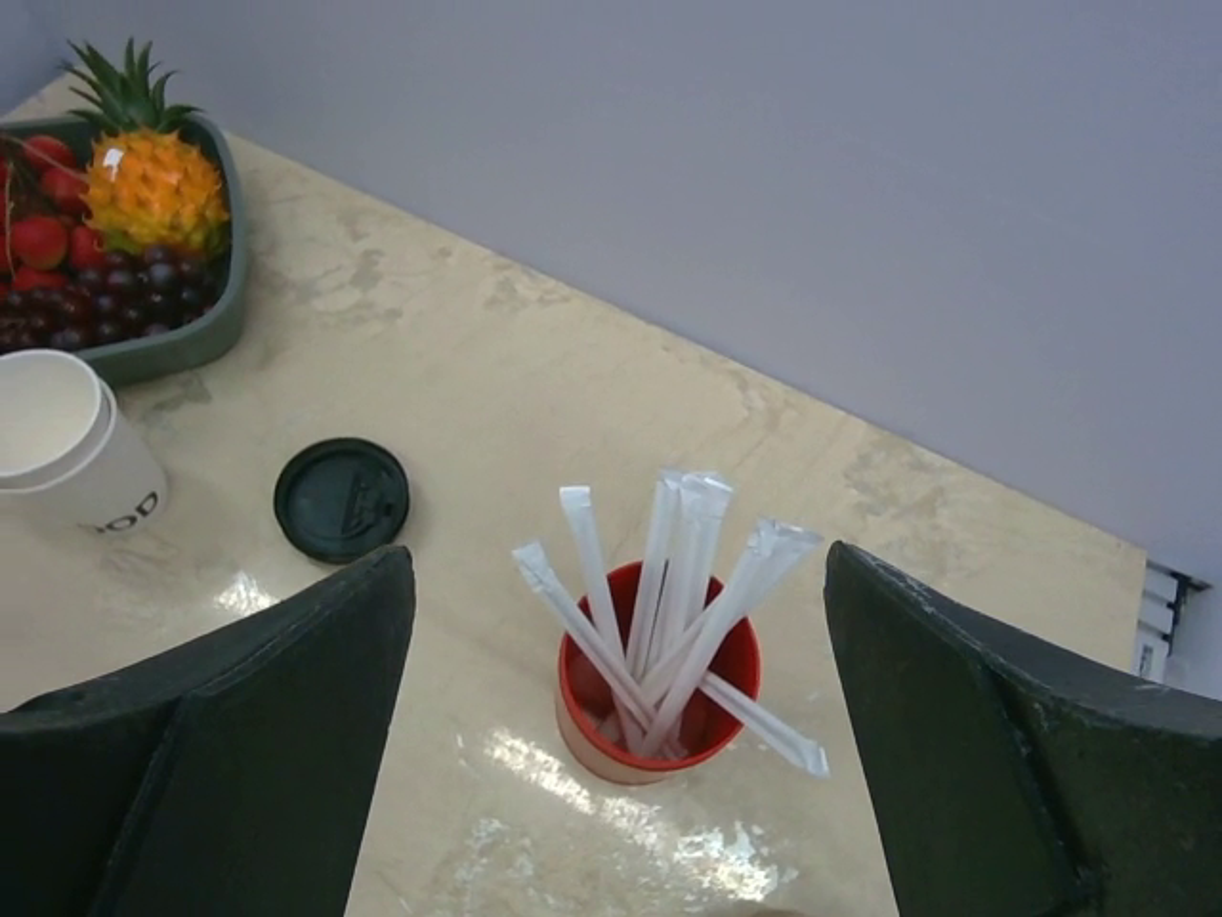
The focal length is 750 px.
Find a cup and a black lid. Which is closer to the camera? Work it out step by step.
Cup: pixel (79, 467), depth ≈ 44.7 cm
Black lid: pixel (340, 491), depth ≈ 54.8 cm
Compare the depths: 44.7 < 54.8
Closer to the camera: cup
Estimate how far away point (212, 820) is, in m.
0.077
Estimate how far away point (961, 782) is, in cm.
8.9
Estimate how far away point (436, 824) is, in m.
0.478
